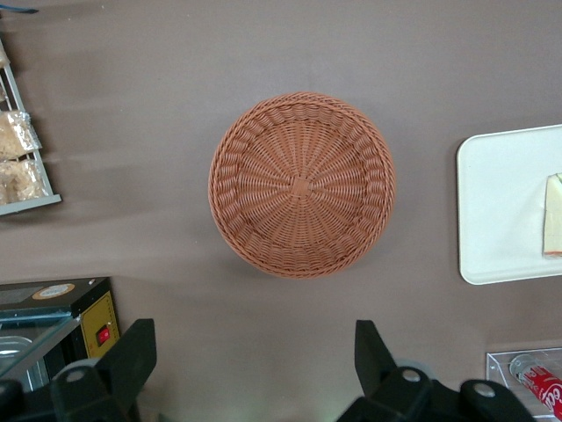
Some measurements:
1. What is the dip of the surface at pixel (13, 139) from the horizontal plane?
About 12°
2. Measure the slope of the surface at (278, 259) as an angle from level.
About 51°
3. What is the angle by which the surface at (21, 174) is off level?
About 14°
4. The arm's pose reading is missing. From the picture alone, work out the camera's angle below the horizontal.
About 79°
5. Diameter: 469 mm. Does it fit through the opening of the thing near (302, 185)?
Nope
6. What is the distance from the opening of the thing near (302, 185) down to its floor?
About 48 mm
